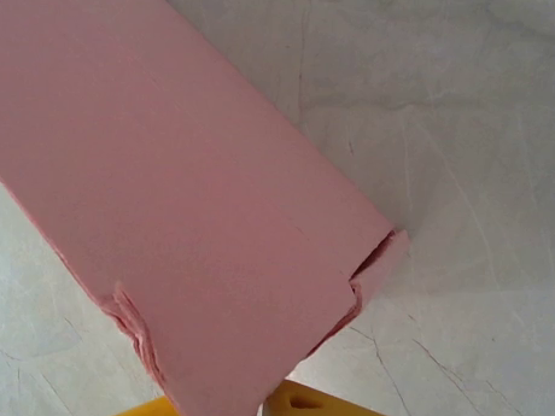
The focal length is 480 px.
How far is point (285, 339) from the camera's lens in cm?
7.8

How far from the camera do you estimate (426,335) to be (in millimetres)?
183

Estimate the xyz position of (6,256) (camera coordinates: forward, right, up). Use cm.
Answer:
(25.0, -15.0, -2.7)

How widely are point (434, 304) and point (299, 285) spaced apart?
4.36 inches

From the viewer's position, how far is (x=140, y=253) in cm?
7.6

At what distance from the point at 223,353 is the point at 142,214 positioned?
2.8 centimetres

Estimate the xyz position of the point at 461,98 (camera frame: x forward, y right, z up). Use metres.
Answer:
(0.174, 0.064, 0.038)

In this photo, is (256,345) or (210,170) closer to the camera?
(256,345)

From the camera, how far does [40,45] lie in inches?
3.74

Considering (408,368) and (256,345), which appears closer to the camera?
(256,345)

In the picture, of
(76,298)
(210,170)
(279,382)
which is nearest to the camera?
(279,382)

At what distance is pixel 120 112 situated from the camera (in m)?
0.093

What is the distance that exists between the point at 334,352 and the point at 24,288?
17.1cm

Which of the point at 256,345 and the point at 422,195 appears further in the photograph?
the point at 422,195

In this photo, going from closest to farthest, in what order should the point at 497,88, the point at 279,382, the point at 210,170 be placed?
1. the point at 279,382
2. the point at 210,170
3. the point at 497,88

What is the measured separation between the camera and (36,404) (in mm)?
250

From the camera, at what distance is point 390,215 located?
18.4cm

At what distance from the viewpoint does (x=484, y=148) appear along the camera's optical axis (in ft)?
0.567

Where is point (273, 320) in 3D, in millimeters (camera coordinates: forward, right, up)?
(79, -1, -19)

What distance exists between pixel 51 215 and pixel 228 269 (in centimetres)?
3.1

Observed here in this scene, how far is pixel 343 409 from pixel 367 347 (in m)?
0.119

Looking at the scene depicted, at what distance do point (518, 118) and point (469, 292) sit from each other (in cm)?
6.3

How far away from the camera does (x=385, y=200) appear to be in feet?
0.605
